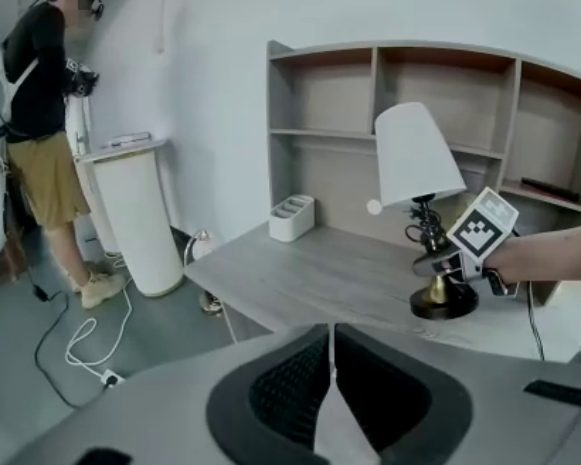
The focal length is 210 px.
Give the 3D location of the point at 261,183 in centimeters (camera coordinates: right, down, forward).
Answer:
(-12.6, -20.7, 90.2)

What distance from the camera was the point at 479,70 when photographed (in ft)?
1.057

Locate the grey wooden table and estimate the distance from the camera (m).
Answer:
(296, 277), 0.545 m

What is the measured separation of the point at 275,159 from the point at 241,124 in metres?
0.311

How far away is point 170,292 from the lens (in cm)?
112.5

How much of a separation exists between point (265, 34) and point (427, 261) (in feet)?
2.934

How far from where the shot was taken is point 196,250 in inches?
34.95

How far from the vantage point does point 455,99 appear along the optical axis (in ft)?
1.296

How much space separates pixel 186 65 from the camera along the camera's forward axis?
0.902 metres

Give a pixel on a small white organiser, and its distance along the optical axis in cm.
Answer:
[291,217], 67.1 cm

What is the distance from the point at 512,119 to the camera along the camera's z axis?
0.263 m

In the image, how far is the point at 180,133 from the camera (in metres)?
1.123

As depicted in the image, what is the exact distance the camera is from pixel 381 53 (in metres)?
0.379

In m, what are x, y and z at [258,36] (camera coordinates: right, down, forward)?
(-0.146, -0.726, 0.630)

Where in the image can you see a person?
(47, 121)

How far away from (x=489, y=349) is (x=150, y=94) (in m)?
1.989

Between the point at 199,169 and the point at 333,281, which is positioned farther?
the point at 199,169

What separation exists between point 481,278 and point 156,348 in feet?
3.747

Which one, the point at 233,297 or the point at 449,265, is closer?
the point at 449,265

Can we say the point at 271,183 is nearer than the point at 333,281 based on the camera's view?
No
